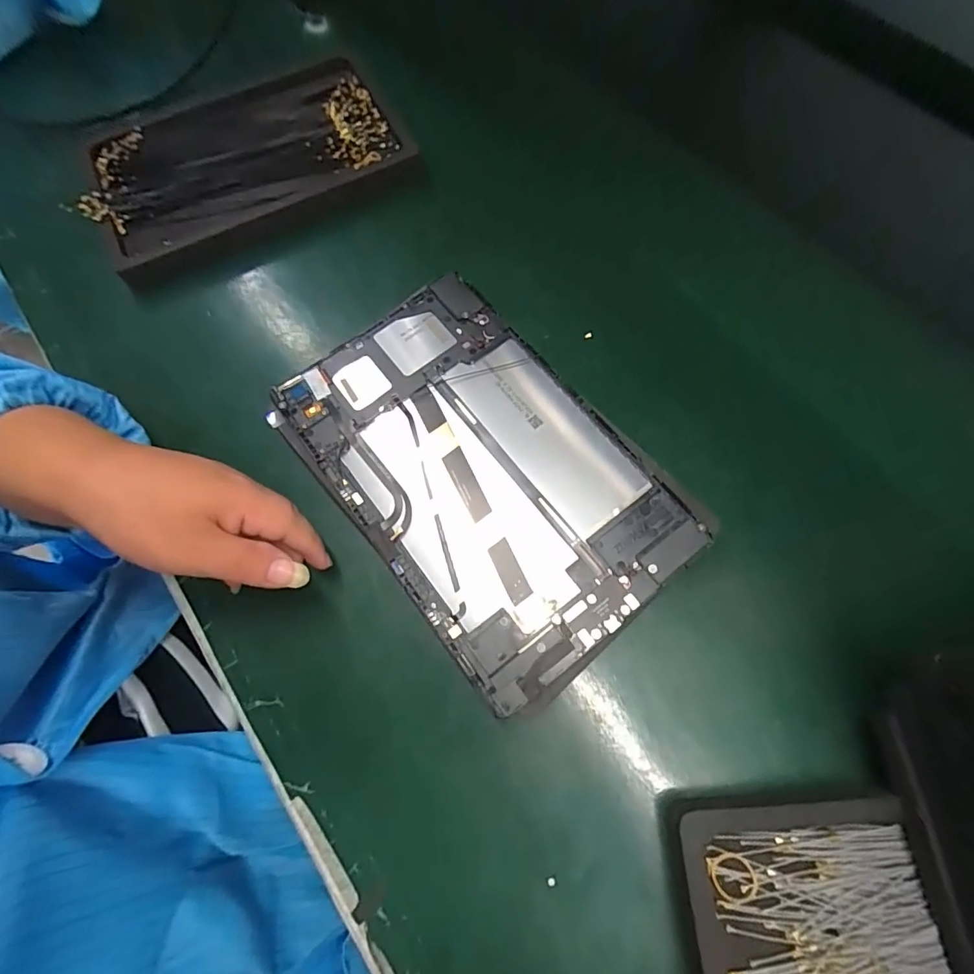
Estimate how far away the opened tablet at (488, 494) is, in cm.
29.4
